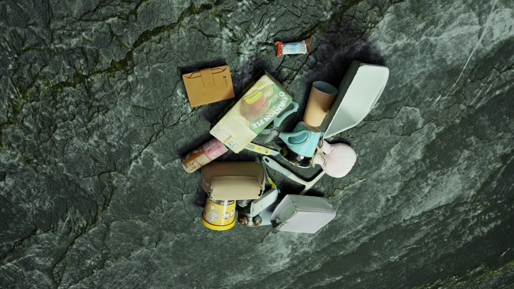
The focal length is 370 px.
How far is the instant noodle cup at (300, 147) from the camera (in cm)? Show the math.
Endpoints: (301, 121), (301, 167)
True span ≈ 14.8 cm
Span in the image = 167 − 121 = 46 px
Distance from the camera = focal length × true span / span in the image = 370 × 14.8 / 46 = 119.0 cm
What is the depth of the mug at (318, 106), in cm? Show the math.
Endpoints: (327, 82), (306, 123)
True span ≈ 13.9 cm
Span in the image = √((327 − 306)² + (123 − 82)²) = 46 px
Distance from the camera = focal length × true span / span in the image = 370 × 13.9 / 46 = 111.8 cm
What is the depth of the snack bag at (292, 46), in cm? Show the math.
Endpoints: (275, 49), (310, 46)
True span ≈ 9.5 cm
Span in the image = √((310 − 275)² + (49 − 46)²) = 35 px
Distance from the camera = focal length × true span / span in the image = 370 × 9.5 / 35 = 100.4 cm
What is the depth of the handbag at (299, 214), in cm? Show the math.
Endpoints: (273, 211), (335, 216)
True span ≈ 22.3 cm
Span in the image = √((335 − 273)² + (216 − 211)²) = 62 px
Distance from the camera = focal length × true span / span in the image = 370 × 22.3 / 62 = 133.1 cm
